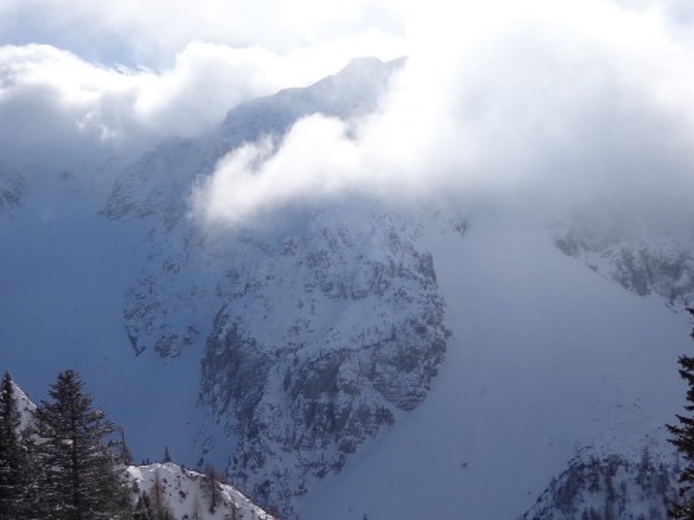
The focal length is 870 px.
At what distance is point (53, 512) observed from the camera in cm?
3583

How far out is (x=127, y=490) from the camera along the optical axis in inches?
1972

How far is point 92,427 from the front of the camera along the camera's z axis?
37.9 m

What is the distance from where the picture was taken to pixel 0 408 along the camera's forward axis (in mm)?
48894

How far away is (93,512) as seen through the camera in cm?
3544

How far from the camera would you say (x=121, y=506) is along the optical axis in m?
44.3

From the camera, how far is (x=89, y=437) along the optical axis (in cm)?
3700

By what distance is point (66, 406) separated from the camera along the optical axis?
122ft
